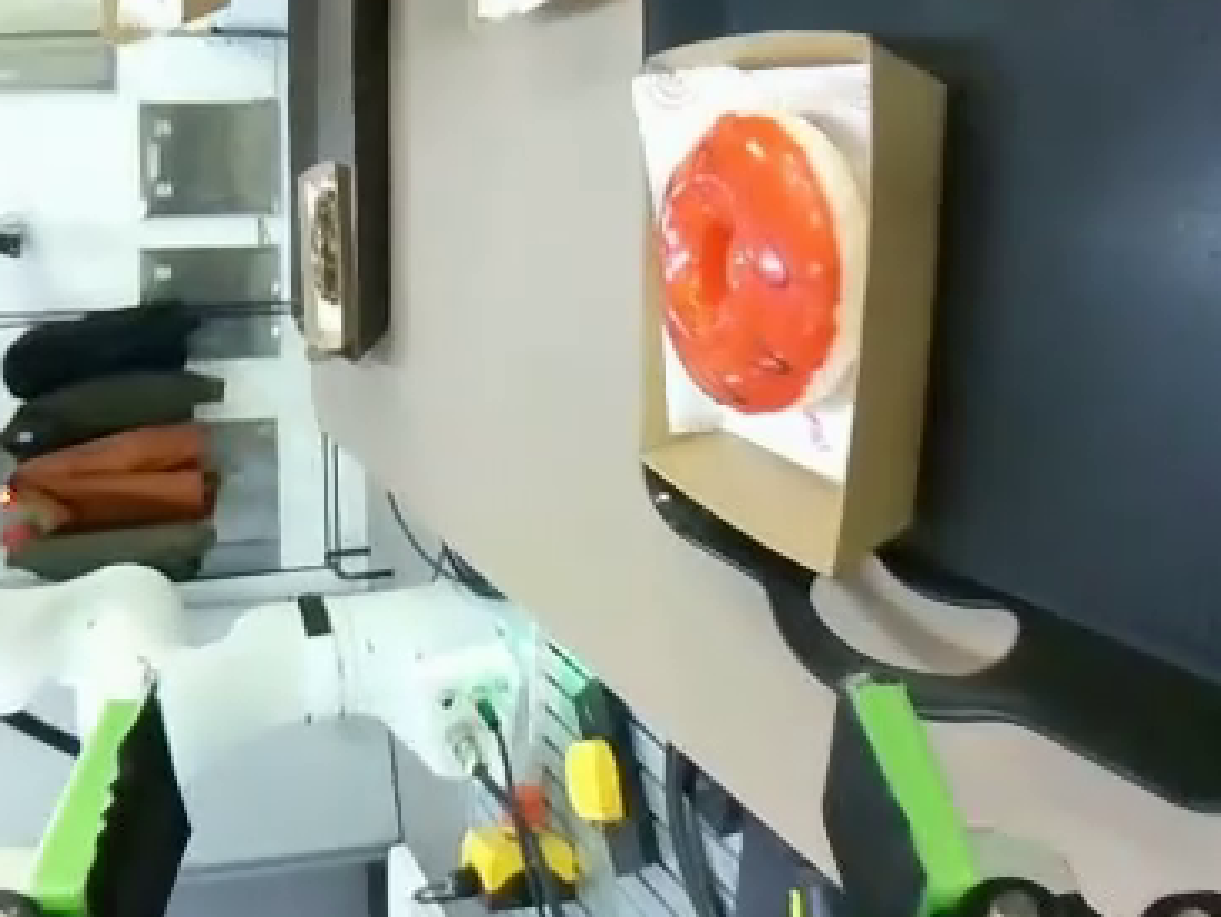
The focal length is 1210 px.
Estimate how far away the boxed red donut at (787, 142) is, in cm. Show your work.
Real size ≈ 15.3 cm
Opposite edges: (787, 35), (787, 553)
Size in the image = 553 - 35 = 518 px
Depth = focal length × real size / size in the image = 1210 × 15.3 / 518 = 35.7 cm
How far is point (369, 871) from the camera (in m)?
4.62
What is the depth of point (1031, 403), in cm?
28.8
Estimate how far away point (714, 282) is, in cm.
36.8
